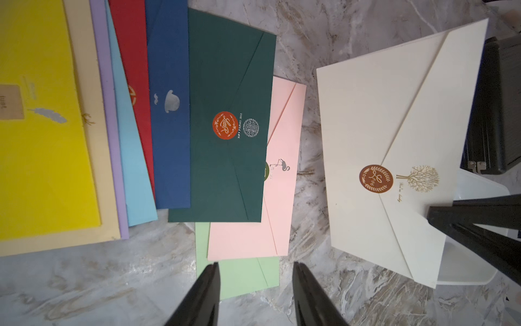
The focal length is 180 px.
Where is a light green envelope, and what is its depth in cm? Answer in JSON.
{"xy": [248, 275], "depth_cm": 24.3}
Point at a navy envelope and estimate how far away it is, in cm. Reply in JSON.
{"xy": [167, 12], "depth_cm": 19.1}
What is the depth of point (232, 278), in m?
0.236
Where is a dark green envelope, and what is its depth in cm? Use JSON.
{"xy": [232, 50], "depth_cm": 21.6}
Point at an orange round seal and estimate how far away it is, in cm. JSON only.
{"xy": [375, 175], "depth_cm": 18.6}
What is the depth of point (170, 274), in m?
0.212
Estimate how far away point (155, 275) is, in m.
0.207
